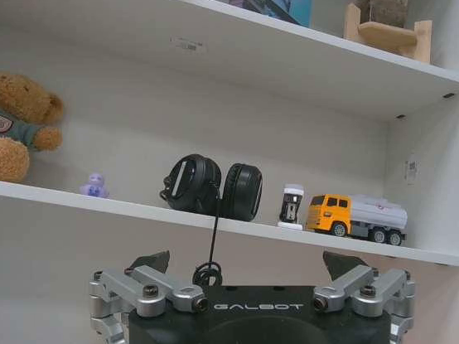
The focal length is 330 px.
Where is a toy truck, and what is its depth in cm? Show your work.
Location: (376, 220)
Edges: (309, 209), (405, 224)
Span in pixels = √((405 − 309)² + (224 − 209)²) = 97 px
Actual span ≈ 19.9 cm
Depth = focal length × actual span / span in pixels = 330 × 19.9 / 97 = 67.7 cm
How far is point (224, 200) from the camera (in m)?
0.515
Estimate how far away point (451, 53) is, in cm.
69.1
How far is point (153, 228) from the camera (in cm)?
68.2
